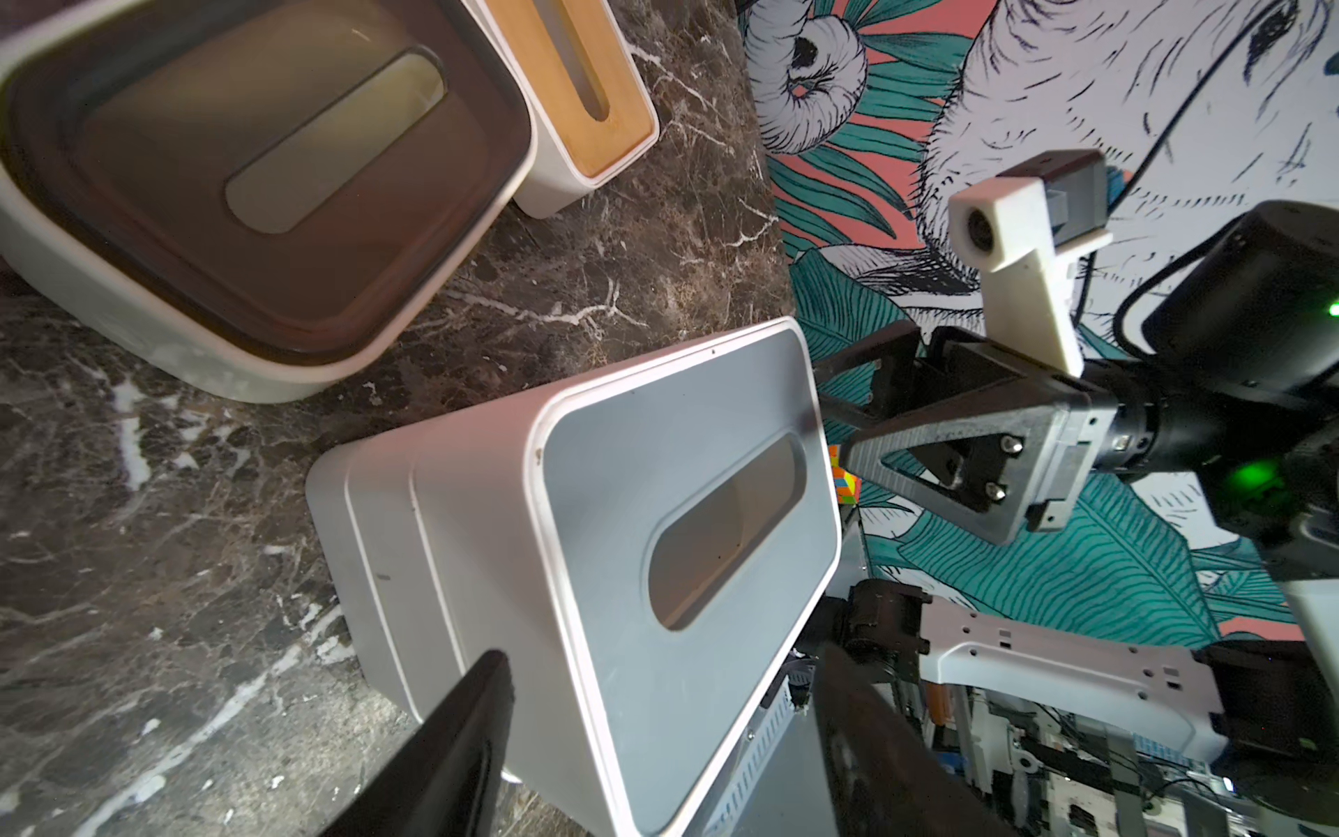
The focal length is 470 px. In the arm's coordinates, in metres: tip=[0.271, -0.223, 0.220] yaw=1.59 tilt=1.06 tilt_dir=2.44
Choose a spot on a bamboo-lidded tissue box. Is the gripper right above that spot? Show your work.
Bamboo-lidded tissue box: pixel (560, 39)
Spot straight below the gripper: (553, 646)
Gap right in the image ≈ 0.065 m
Gap up in the image ≈ 0.317 m
Image right, in the arm's axes = (cos(yaw), sin(yaw)) = (cos(1.59), sin(1.59)) = (-0.019, 1.000)
Image up, in the arm's axes = (-sin(yaw), cos(yaw)) = (-1.000, -0.019)
Move = gap right * image right + gap up * image up = 0.065 * (-0.019, 1.000) + 0.317 * (-1.000, -0.019) = (-0.318, 0.059) m
Target = tip + move = (0.271, -0.223) + (-0.318, 0.059) = (-0.047, -0.164) m
Length of the move = sqrt((-0.318)^2 + 0.059^2) = 0.323 m
Lined up (within 0.02 m)? 0.323 >= 0.02, so no
